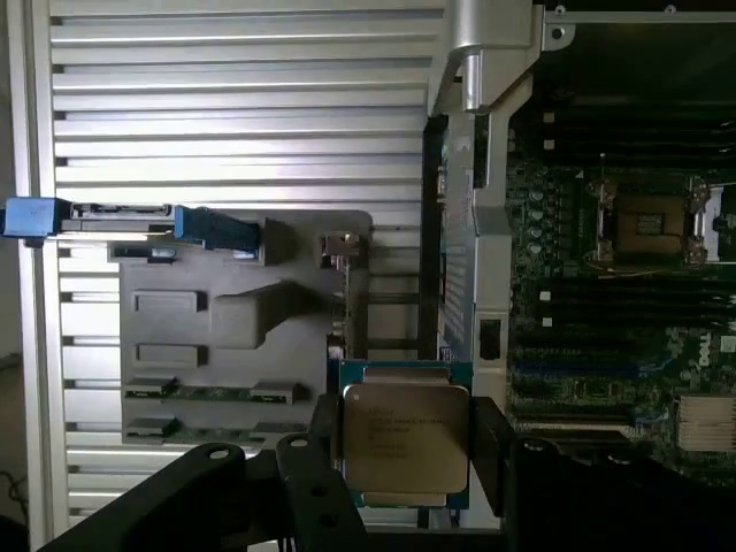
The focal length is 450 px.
- larger camera distance the small square silvery-topped cpu seen at (405, 444) or the point at (501, 119): the point at (501, 119)
- farthest of the point at (377, 290) and the point at (434, 451): the point at (377, 290)
- the point at (377, 290)–the small square silvery-topped cpu seen at (405, 444) distance: 253 mm
- the point at (558, 328) camera distance: 365 mm
- farther one between the point at (537, 79) and the point at (104, 82): the point at (104, 82)
- camera depth of the point at (262, 429): 382 mm
